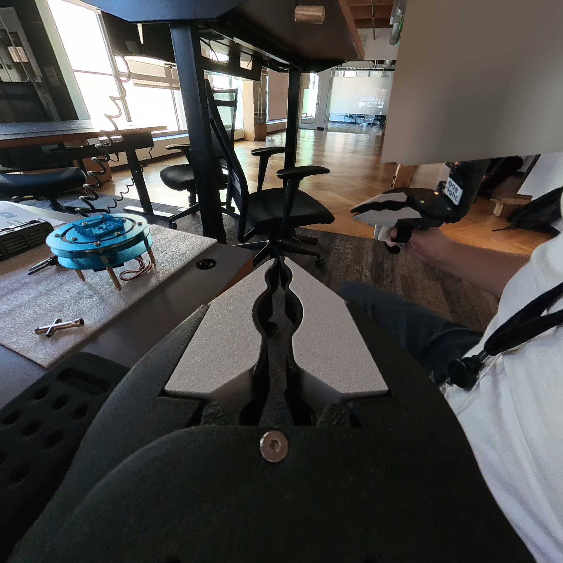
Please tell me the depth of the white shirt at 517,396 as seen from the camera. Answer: 20.9 cm
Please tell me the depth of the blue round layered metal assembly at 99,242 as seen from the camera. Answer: 30.5 cm
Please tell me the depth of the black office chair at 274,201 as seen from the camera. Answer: 141.1 cm
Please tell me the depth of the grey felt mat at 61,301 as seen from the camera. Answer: 32.0 cm
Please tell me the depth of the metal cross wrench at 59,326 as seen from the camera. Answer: 27.8 cm
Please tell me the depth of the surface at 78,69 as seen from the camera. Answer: 314.6 cm
